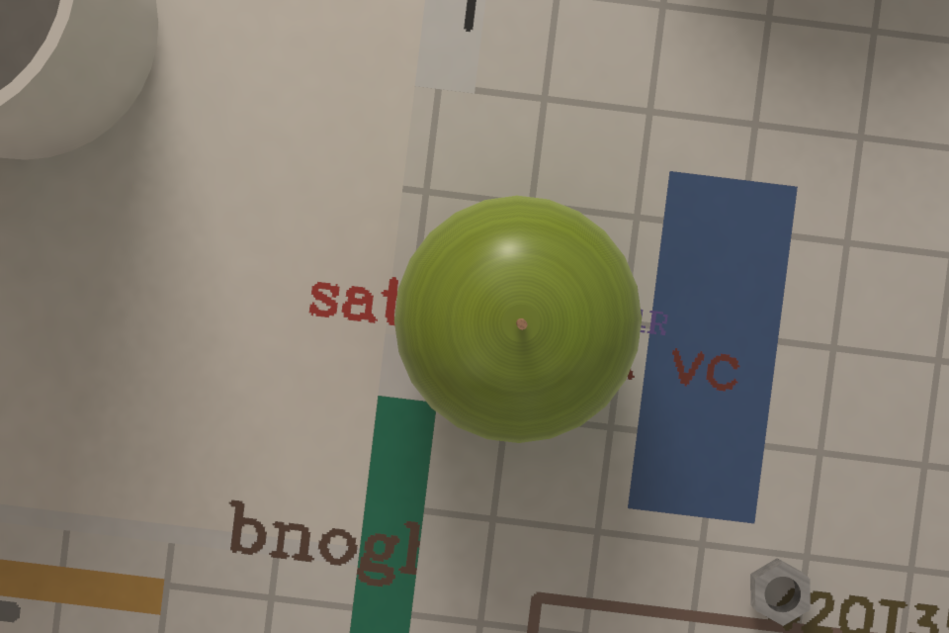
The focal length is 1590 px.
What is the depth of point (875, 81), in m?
0.469
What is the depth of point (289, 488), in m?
0.473
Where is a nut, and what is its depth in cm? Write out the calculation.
Location: (793, 605)
Opposite edges: (751, 575), (809, 608)
Span in pixels = √((809 − 751)² + (608 − 575)²) = 67 px
Physical span ≈ 2.0 cm
Depth = focal length × physical span ÷ span in pixels = 1590 × 2.0 ÷ 67 = 47.5 cm
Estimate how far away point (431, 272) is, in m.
0.419
